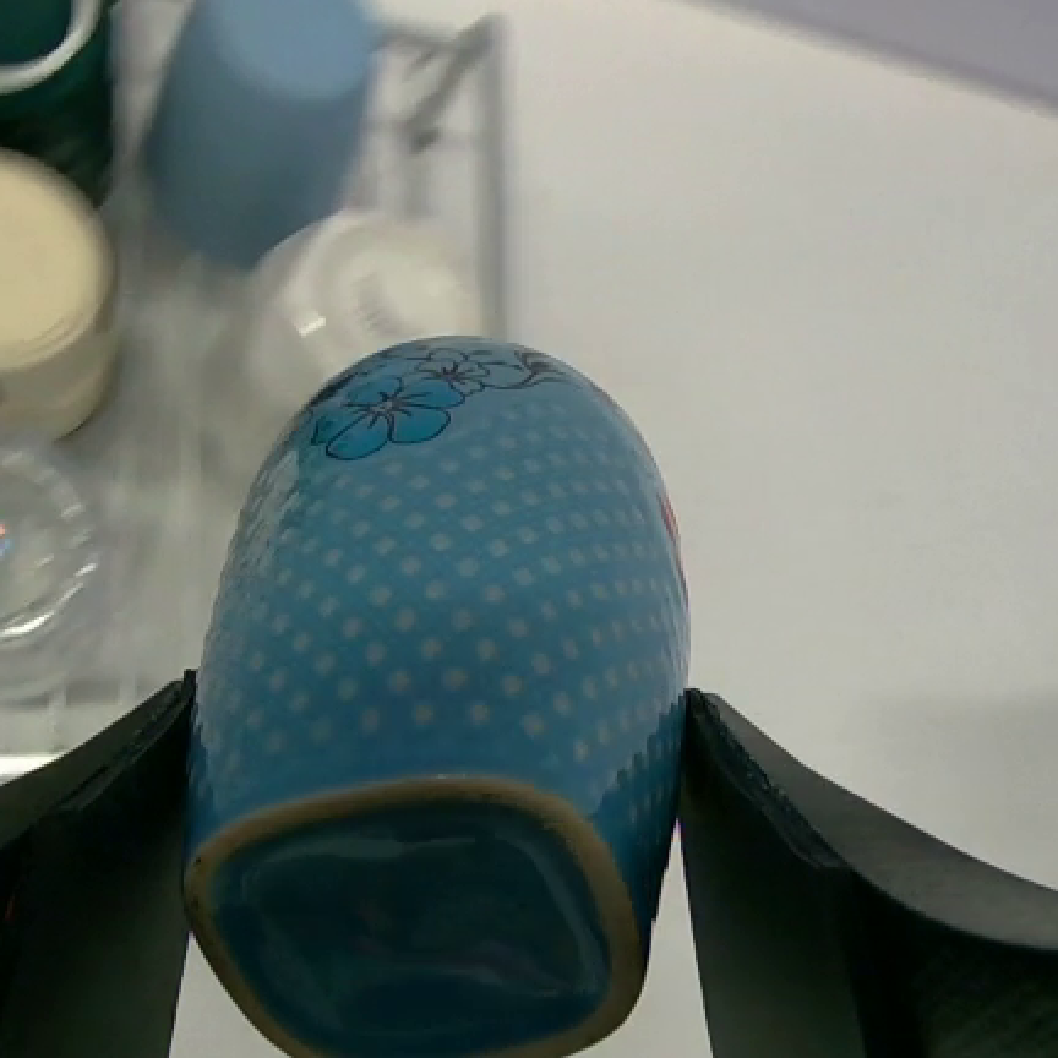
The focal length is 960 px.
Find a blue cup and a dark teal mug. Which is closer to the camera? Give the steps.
Blue cup: at (437, 745), depth ≈ 10.2 cm
Dark teal mug: at (13, 74), depth ≈ 27.2 cm
Compare the depths: 10.2 < 27.2
Closer: blue cup
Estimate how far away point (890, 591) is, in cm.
57.6
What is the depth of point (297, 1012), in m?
0.114
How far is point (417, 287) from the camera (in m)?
0.287
